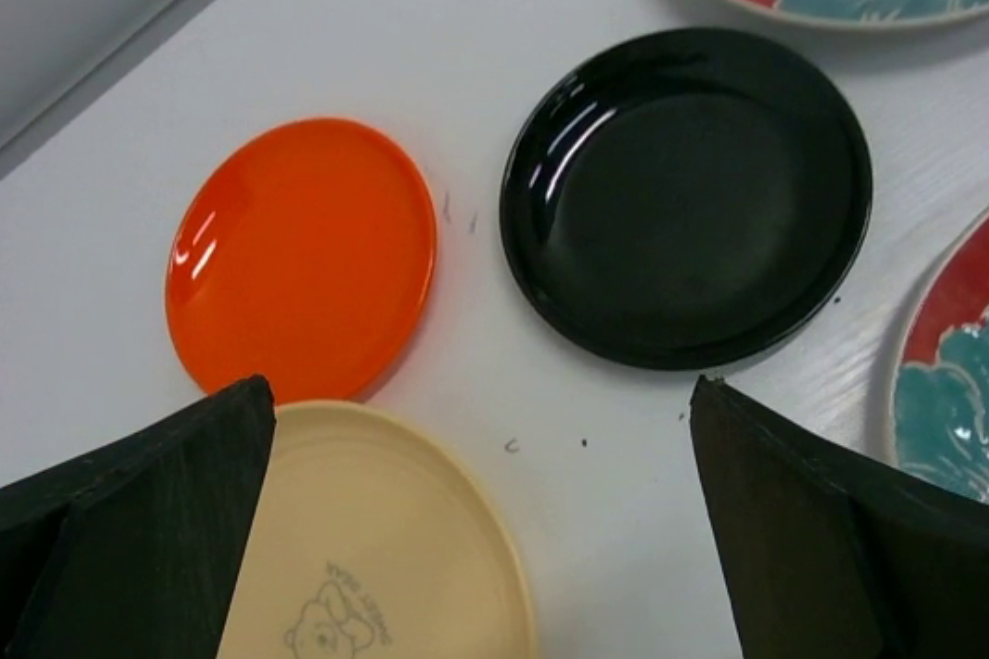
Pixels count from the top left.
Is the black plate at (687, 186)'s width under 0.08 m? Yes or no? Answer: no
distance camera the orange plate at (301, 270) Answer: 0.366 m
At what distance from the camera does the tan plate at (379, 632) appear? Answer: 0.309 m
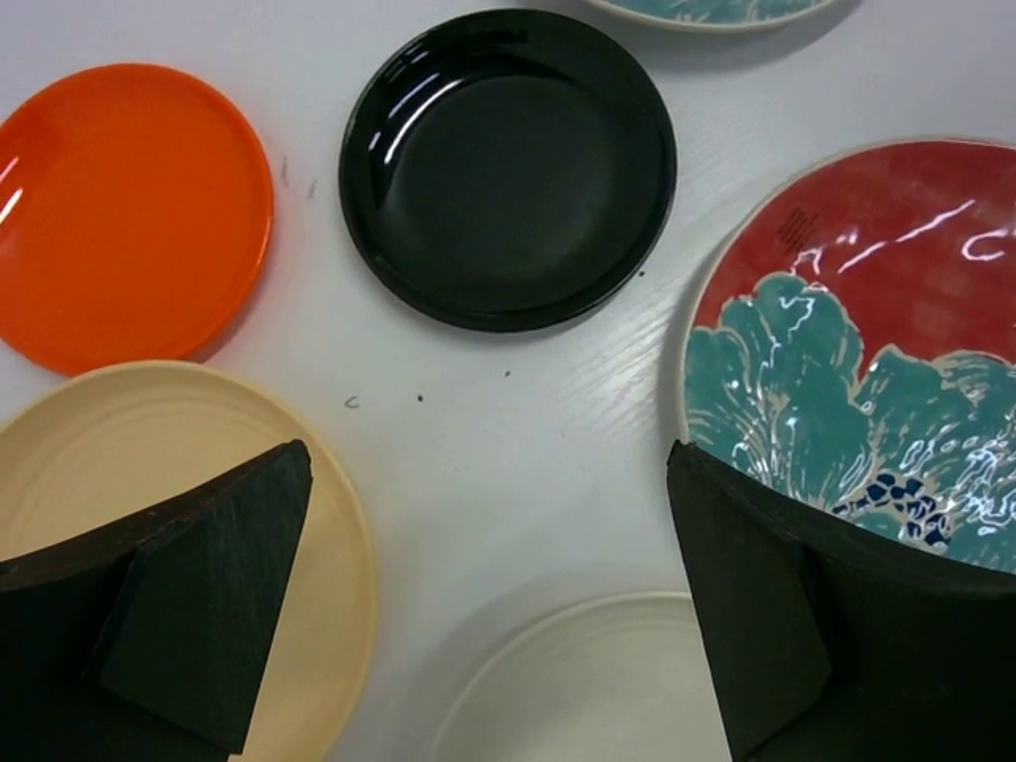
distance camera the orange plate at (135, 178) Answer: 0.302 m
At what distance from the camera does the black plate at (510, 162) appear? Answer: 0.287 m
